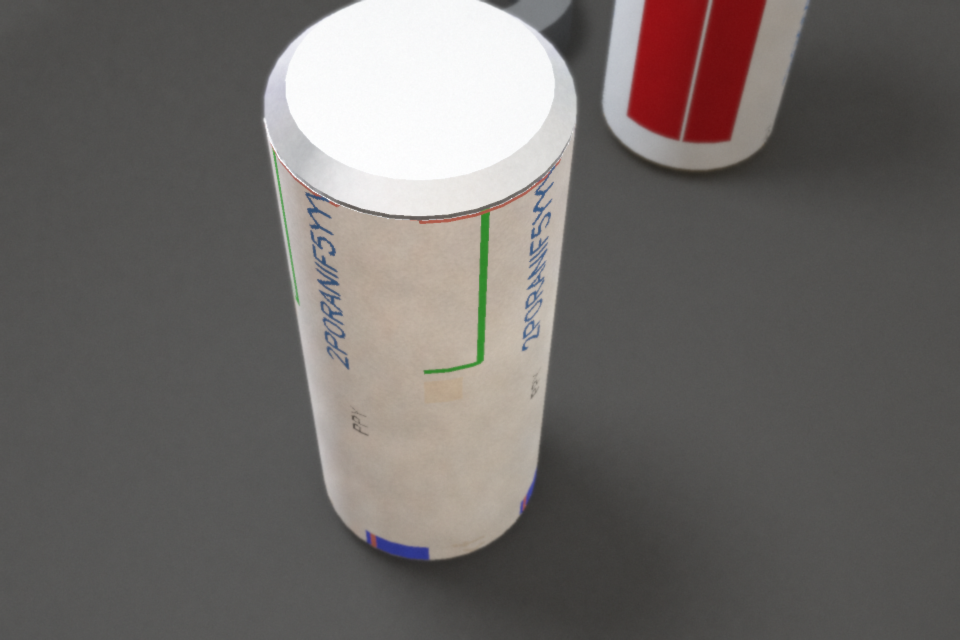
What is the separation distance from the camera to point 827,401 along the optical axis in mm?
334

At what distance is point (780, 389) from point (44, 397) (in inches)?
7.65

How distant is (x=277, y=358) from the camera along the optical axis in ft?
1.111

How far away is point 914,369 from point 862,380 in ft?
0.050

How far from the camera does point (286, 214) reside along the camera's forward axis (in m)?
0.219

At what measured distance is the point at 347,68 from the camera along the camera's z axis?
212 mm

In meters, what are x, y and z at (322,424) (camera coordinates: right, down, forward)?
(-0.034, 0.023, 0.274)

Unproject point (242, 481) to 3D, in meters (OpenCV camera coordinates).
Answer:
(-0.060, 0.041, 0.317)

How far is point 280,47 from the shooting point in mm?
410

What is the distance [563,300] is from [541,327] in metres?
0.107

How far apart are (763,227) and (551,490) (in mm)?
109

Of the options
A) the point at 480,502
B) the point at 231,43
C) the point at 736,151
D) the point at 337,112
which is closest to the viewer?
the point at 337,112

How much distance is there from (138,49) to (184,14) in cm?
2.1

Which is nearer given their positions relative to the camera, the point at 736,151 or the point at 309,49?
the point at 309,49

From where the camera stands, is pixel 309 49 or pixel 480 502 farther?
pixel 480 502

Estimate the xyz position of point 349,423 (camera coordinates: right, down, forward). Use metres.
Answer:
(-0.027, 0.021, 0.259)

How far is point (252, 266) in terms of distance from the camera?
1.171ft

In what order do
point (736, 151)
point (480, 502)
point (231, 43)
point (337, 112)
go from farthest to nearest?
1. point (231, 43)
2. point (736, 151)
3. point (480, 502)
4. point (337, 112)

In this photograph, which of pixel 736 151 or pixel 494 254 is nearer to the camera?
pixel 494 254

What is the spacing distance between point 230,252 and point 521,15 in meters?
0.118

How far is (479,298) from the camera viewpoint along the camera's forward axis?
21.9cm

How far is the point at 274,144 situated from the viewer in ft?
0.679

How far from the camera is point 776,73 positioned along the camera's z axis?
354 millimetres
